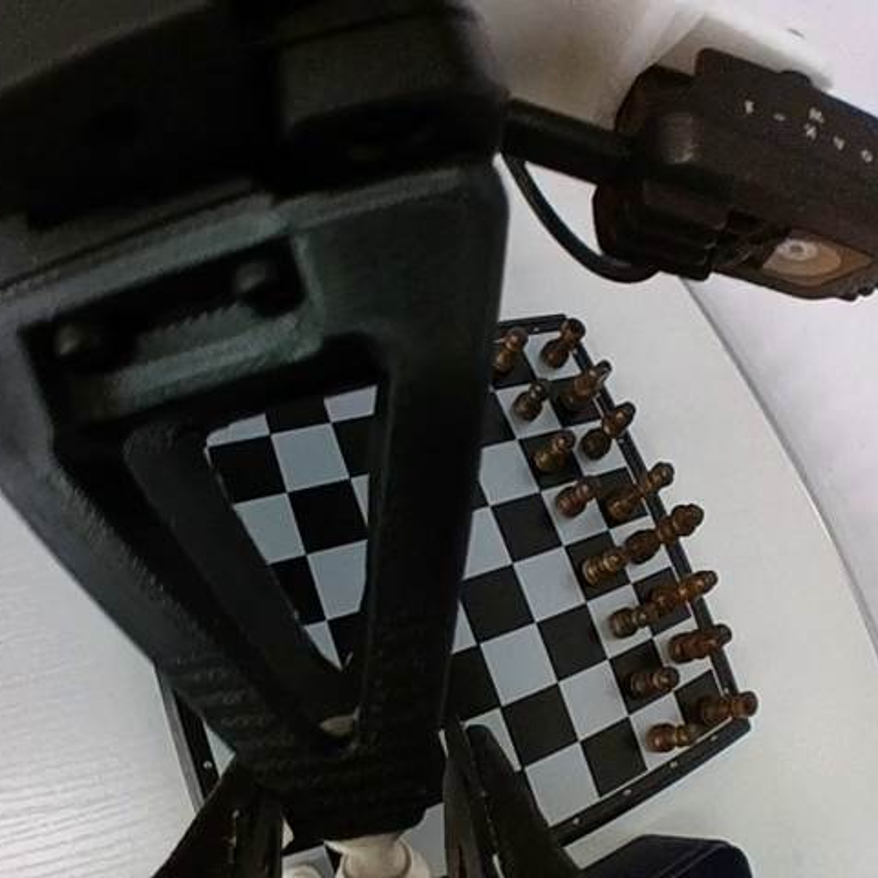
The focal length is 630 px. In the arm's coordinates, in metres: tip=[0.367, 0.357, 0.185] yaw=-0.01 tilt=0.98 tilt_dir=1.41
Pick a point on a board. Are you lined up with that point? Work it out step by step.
Board: at (527, 531)
Going straight down, the gripper lands at: (365, 760)
Error right in the picture ≈ 0.121 m
Error up in the picture ≈ 0.108 m
Picture right, in the arm's axes = (cos(yaw), sin(yaw)) = (cos(-0.01), sin(-0.01)) = (1.000, -0.010)
Picture up, in the arm's axes = (-sin(yaw), cos(yaw)) = (0.010, 1.000)
Move = error right × picture right + error up × picture up = 0.121 × (1.000, -0.010) + 0.108 × (0.010, 1.000) = (0.122, 0.107) m
Goal = tip + move = (0.367, 0.357) + (0.122, 0.107) = (0.489, 0.464) m
Distance to move = √(0.122² + 0.107²) = 0.162 m
Lined up (within 0.02 m)? 0.162 ≥ 0.02, so no
